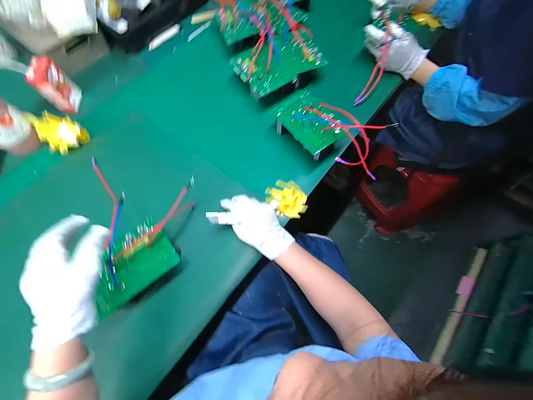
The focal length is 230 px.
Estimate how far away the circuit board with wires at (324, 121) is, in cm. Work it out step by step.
Endpoints: (278, 112), (369, 148)
Physical size ≈ 22.3 cm
Apparent size = √((369 − 278)² + (148 − 112)²) = 98 px
Distance from the camera = focal length × physical size ÷ apparent size = 230 × 22.3 ÷ 98 = 52.3 cm
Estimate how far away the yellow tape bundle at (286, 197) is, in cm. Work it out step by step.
Endpoints: (265, 199), (307, 199)
Physical size ≈ 9.2 cm
Apparent size = 307 − 265 = 42 px
Distance from the camera = focal length × physical size ÷ apparent size = 230 × 9.2 ÷ 42 = 50.4 cm
